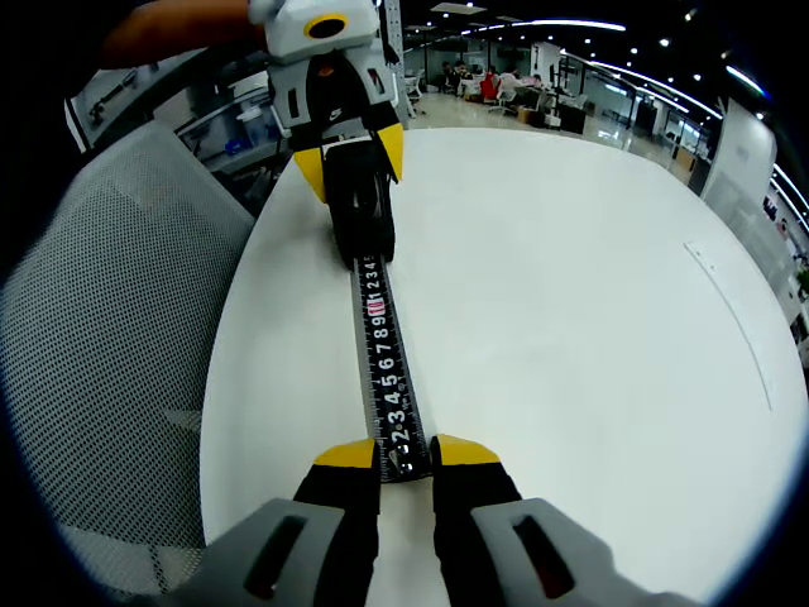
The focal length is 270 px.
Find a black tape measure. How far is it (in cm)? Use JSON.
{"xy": [397, 429], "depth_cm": 11.6}
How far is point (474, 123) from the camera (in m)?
2.984
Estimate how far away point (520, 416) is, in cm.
13.0
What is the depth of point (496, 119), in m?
3.201
